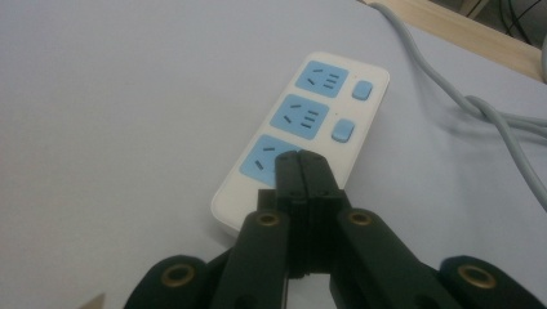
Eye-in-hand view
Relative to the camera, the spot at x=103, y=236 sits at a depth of 18.5 cm.
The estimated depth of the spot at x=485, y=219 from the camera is 22.1 cm.
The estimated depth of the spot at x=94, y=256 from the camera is 17.9 cm.
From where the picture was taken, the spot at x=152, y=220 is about 19.2 cm away.
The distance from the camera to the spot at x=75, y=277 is 17.3 cm.
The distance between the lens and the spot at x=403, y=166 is 23.4 cm.
